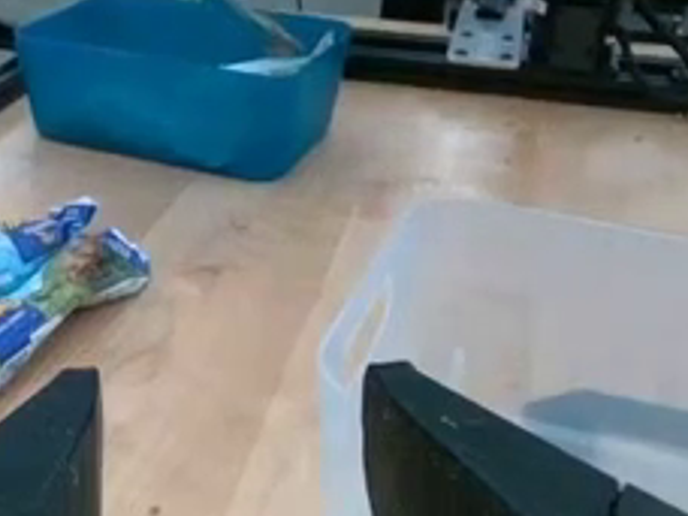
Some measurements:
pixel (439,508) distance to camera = 8.8 centimeters
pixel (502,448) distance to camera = 8.7 centimeters
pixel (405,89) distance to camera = 73.2 centimeters
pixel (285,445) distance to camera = 36.3 centimeters
